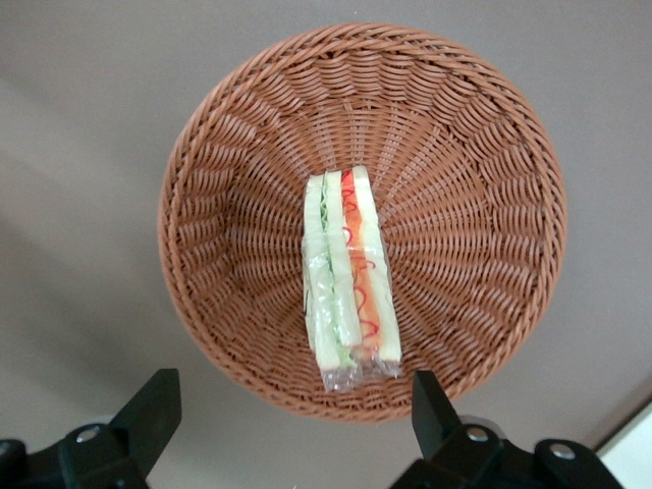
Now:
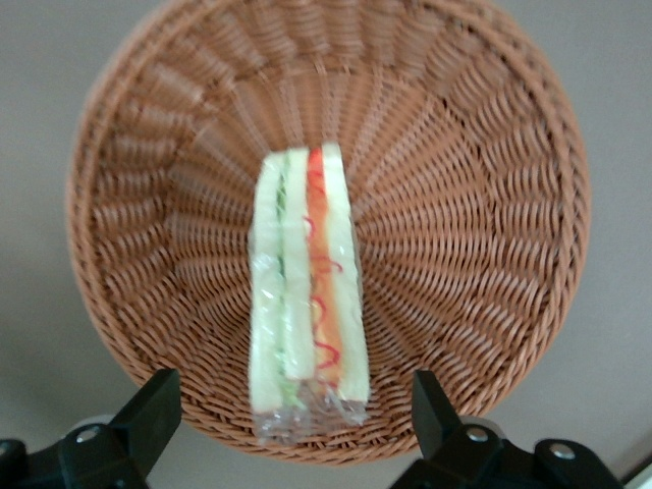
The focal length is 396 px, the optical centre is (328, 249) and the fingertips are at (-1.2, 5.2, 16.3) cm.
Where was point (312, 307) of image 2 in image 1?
[355, 295]
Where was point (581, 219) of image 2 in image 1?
[559, 219]
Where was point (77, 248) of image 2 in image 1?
[167, 257]
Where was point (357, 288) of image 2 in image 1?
[387, 279]
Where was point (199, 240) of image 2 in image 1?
[254, 247]
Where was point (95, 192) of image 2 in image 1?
[179, 214]
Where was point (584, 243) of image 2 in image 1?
[563, 238]
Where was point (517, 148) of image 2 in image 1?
[507, 163]
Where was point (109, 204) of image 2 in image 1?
[188, 222]
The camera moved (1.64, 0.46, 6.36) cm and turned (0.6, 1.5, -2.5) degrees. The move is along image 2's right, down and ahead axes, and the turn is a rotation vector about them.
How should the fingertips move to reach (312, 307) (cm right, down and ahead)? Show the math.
Same point in image 1: (355, 295)
Lens distortion: small
Without the rotation = (355, 295) rotated by (-0.6, -1.5, 2.5) degrees = (343, 300)
Shift in x = 343 - 312 = 31 px
Pixels from centre = 343 - 328 = 15 px
Depth = (focal length · move right - pixels from centre · move ahead) / shift = (396 · 1.64 - 15 · 6.36) / 31 = (649.44 - 95.4) / 31 = 554.04 / 31 = 17.9 cm
Right of the camera = (x - centre x) · depth / focal length = (312 - 328) · 17.9 / 396 = -0.7 cm
Down from the camera = (y - centre y) · depth / focal length = (307 - 249) · 17.9 / 396 = 2.6 cm
Offset = (right, down, depth) - fingertips = (-0.7, 2.6, 17.9) - (-1.2, 5.2, 16.3) = (0.5, -2.6, 1.6) cm
Is that point where the fingertips would close? no
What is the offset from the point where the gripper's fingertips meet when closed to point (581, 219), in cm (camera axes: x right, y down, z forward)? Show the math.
Same point in image 1: (559, 219)
Lens distortion: small
Without the rotation = (559, 219) rotated by (-0.6, -1.5, 2.5) degrees = (546, 233)
Shift in x = 546 - 581 = -35 px
Pixels from centre = 546 - 328 = 218 px
Depth = (focal length · move right - pixels from centre · move ahead) / shift = (396 · 1.64 - 218 · 6.36) / (-35) = (649.44 - 1386.48) / (-35) = -737.04 / (-35) = 21.1 cm
Right of the camera = (x - centre x) · depth / focal length = (581 - 328) · 21.1 / 396 = 13.5 cm
Down from the camera = (y - centre y) · depth / focal length = (219 - 249) · 21.1 / 396 = -1.6 cm
Offset = (right, down, depth) - fingertips = (13.5, -1.6, 21.1) - (-1.2, 5.2, 16.3) = (14.7, -6.8, 4.8) cm
Is that point where the fingertips would close? no
